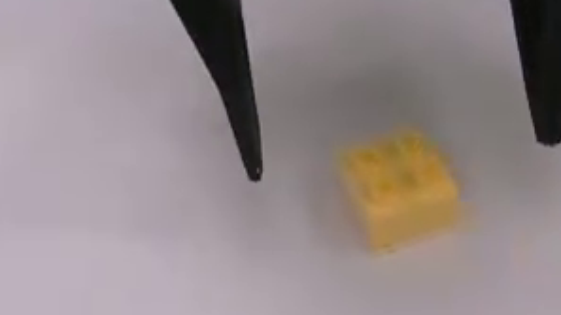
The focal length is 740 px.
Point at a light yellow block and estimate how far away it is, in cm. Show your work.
Location: (403, 191)
Endpoints: (382, 140), (420, 236)
Apparent size = sqrt((420 - 382)^2 + (236 - 140)^2) = 103 px
Real size: about 3.8 cm
Depth = focal length * real size / apparent size = 740 * 3.8 / 103 = 27.3 cm
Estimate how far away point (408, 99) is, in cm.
31.7
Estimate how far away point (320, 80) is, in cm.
33.6
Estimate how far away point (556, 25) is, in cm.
22.0
